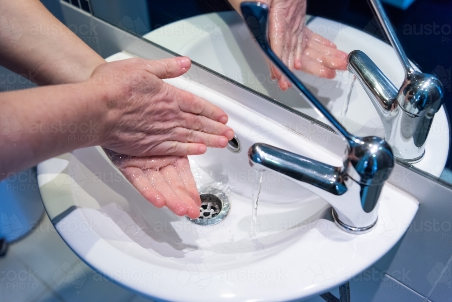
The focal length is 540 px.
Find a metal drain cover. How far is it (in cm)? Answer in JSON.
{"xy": [212, 207], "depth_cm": 76.8}
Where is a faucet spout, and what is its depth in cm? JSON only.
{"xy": [331, 182], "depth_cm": 58.8}
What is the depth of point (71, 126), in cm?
60.8
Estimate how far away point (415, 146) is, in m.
0.632
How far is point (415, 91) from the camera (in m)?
0.594
